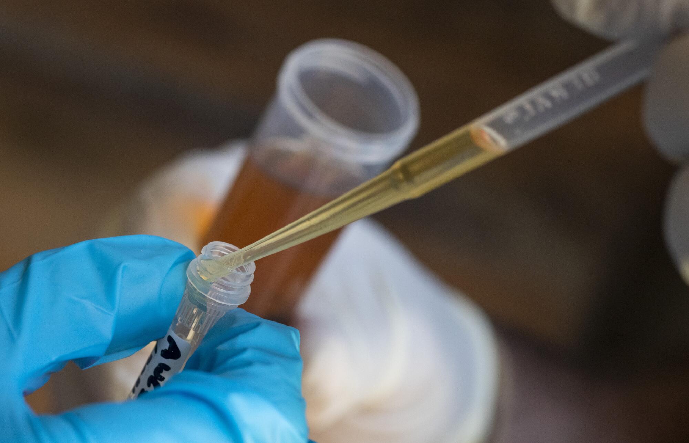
[request] What distance is the white label on vial at pixel (x=162, y=362) from the camera at? Roughly is fine.
[reply] roughly 157 mm
[request] what's the real distance the white label on vial at pixel (x=162, y=362) to the plastic transfer pipette at pixel (x=465, y=148)
Roughly is fine.
[reply] roughly 62 mm
[request] Find the distance between the plastic transfer pipette at pixel (x=465, y=148) and the camera. Roughly is fine.
[reply] roughly 148 mm
